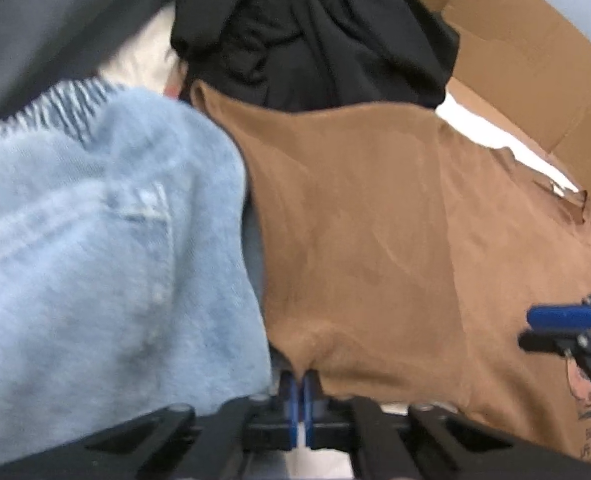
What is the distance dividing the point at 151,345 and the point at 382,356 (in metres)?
0.116

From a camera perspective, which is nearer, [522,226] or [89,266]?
[89,266]

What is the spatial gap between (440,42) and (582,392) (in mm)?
341

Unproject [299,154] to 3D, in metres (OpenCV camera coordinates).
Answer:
(0.002, -0.049, 0.207)

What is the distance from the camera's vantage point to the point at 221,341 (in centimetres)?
12.0

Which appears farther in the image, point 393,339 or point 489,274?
point 489,274

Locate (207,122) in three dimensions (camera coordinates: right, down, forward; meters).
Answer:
(-0.038, -0.053, 0.155)

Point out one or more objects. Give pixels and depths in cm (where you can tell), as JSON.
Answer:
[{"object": "black garment", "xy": [313, 36], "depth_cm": 24.6}, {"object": "grey garment", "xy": [0, 16]}, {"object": "brown T-shirt", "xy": [363, 220]}]

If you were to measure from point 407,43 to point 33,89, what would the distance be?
0.272 meters

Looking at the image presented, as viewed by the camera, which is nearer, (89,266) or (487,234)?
(89,266)

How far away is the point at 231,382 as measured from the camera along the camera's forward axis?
0.372ft

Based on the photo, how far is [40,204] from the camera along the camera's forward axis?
0.292 ft

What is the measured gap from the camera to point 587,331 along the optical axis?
169 millimetres

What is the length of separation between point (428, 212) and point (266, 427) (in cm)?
19.3

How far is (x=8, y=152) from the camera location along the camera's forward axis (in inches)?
4.27

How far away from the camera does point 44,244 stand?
7.8 cm

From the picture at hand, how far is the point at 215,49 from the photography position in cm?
22.3

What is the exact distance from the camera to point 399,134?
9.92 inches
